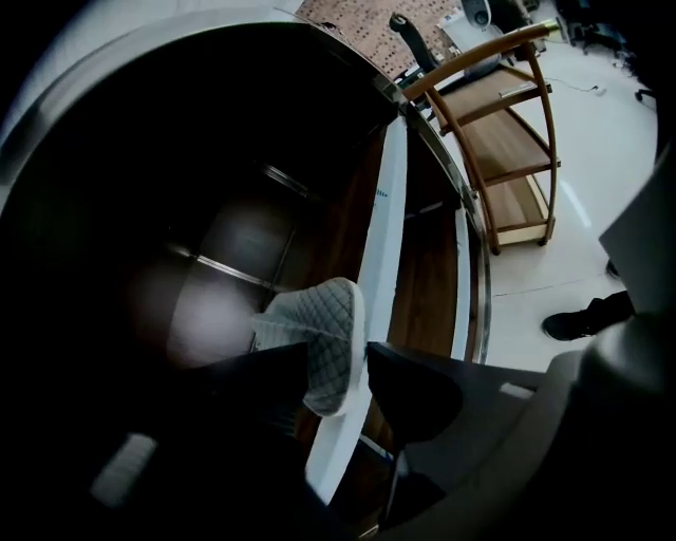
farther from camera: the spot at pixel 462,176 or the spot at pixel 466,327? Answer: spot at pixel 462,176
Say which is more distant from the camera: the spot at pixel 207,344 or the spot at pixel 396,230. Answer: spot at pixel 207,344
Is the spot at pixel 464,260 at less than 180 mm from the camera? Answer yes or no. Answer: No.
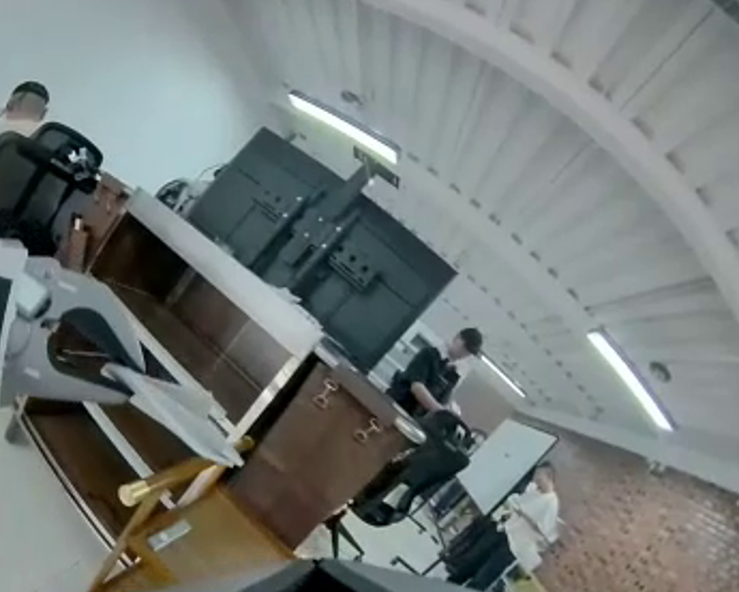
farther from camera: the spot at pixel 118,129 or the slipper at pixel 176,415? Answer: spot at pixel 118,129
Say which is more distant from the camera: the spot at pixel 502,196 or the spot at pixel 155,530. Answer: spot at pixel 502,196
Is the spot at pixel 348,432 at less than 400 mm from the camera? Answer yes or no. Answer: No.
